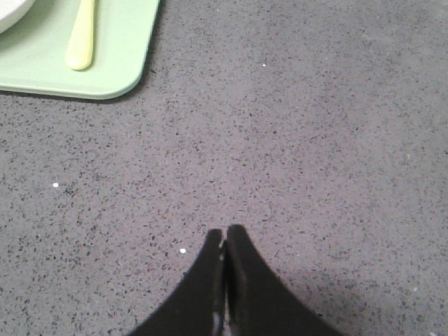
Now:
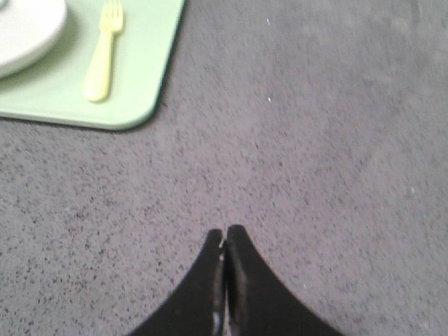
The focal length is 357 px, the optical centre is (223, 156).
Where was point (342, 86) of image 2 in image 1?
[339, 47]
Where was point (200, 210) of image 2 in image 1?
[193, 183]
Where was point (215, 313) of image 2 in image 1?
on the gripper
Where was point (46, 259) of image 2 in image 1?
[38, 237]
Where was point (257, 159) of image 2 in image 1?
[250, 128]
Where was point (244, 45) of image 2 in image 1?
[235, 3]
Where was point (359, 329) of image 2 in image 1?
[351, 294]
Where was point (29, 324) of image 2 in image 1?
[25, 301]
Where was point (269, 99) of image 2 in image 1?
[263, 63]
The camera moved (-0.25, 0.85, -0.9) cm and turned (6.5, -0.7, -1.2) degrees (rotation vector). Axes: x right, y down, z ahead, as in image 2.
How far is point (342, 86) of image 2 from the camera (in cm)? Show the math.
In image 1: (339, 47)
Lens distortion: small
Without the rotation = (339, 47) rotated by (-6.5, 0.7, 1.2) degrees = (342, 92)
Shift in y = 92 - 86 = 6 px, too small to triangulate
Depth by eye ~ 38.8 cm
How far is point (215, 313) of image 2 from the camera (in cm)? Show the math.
In image 1: it moves with the camera, so can't triangulate
Depth by eye ~ 6.9 cm
